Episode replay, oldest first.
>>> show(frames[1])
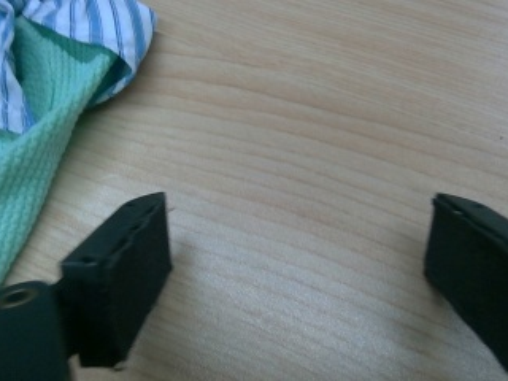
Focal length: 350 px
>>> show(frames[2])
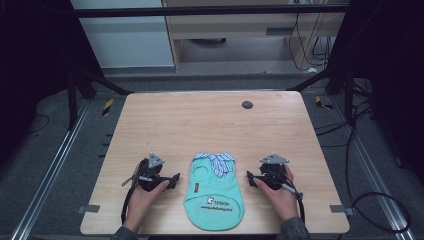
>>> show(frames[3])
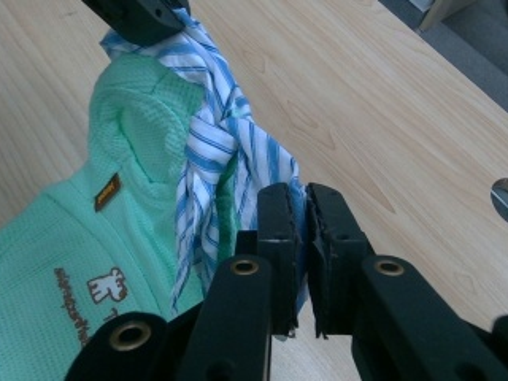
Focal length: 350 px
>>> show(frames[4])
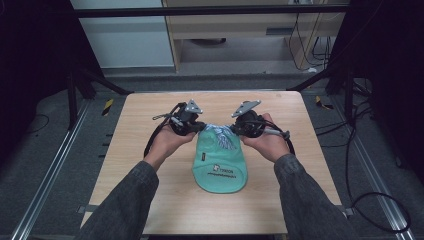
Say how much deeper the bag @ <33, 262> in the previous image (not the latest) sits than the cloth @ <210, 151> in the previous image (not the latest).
Approximately 11.6 centimeters.

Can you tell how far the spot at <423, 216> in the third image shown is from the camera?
27.1 centimeters, roughly.

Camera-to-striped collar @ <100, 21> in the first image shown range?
Roughly 12.9 centimeters.

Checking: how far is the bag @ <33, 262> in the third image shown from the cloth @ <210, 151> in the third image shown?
Roughly 18.0 centimeters in a straight line.

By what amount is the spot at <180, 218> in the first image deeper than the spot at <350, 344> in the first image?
I'd say 2.1 centimeters.

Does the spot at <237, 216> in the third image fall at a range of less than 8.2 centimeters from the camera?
No.

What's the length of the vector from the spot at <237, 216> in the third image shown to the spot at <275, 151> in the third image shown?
Close to 2.3 centimeters.

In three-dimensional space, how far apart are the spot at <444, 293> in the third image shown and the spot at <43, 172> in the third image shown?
Around 30.3 centimeters.

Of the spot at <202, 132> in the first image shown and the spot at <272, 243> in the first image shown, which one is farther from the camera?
Farther: the spot at <202, 132> in the first image shown

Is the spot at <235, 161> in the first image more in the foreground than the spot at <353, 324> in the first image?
No.

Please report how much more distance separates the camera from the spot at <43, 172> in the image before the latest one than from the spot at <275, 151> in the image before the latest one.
It's 15.8 centimeters deeper.

